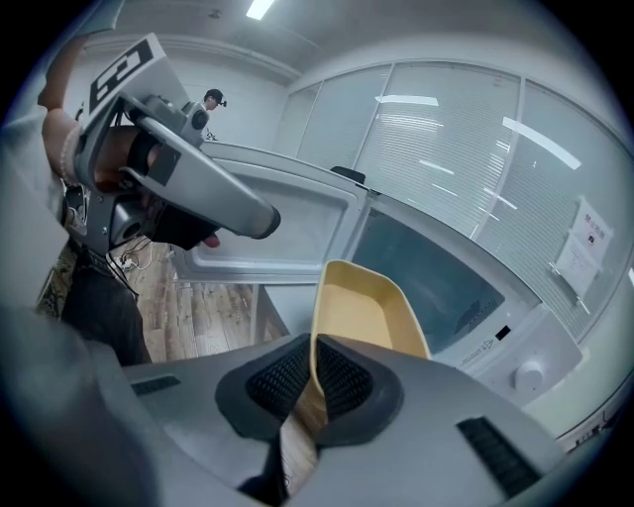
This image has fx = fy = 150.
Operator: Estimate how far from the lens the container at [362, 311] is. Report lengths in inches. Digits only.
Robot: 7.0
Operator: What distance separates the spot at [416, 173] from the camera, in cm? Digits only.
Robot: 83.2
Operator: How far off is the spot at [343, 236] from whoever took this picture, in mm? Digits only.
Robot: 313
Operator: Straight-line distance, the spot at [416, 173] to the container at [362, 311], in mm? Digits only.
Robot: 1115
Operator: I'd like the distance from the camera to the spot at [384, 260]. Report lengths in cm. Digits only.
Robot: 46.9
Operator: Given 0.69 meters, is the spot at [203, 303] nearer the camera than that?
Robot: nope
